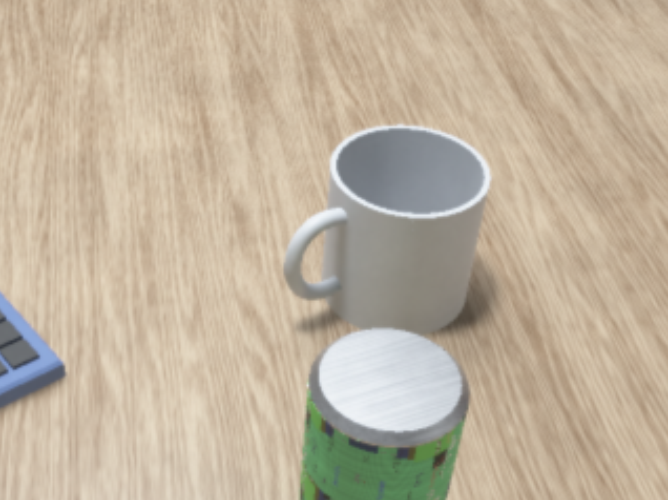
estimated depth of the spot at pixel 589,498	536 mm
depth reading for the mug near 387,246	580 mm
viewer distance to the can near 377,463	407 mm
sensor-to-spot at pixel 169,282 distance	645 mm
